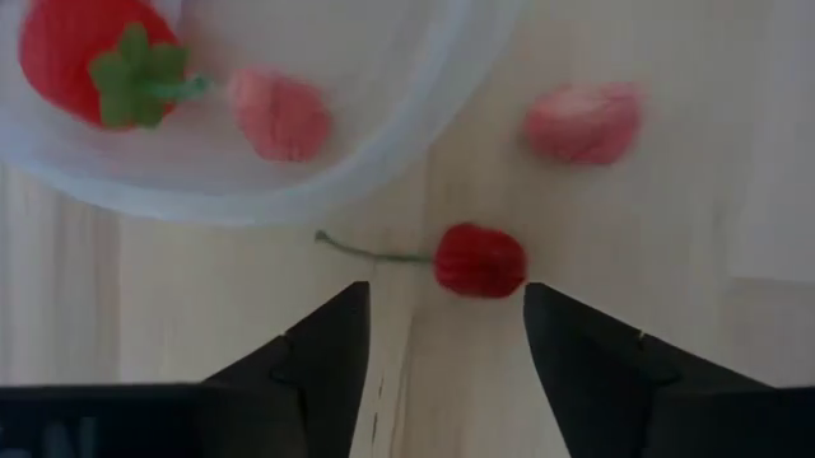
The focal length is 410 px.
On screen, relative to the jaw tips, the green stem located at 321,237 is higher.
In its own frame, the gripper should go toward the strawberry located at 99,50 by 0.092 m to the left and 0.064 m up.
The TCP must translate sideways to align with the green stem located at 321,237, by 0.041 m to the left.
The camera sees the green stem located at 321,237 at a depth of 0.141 m.
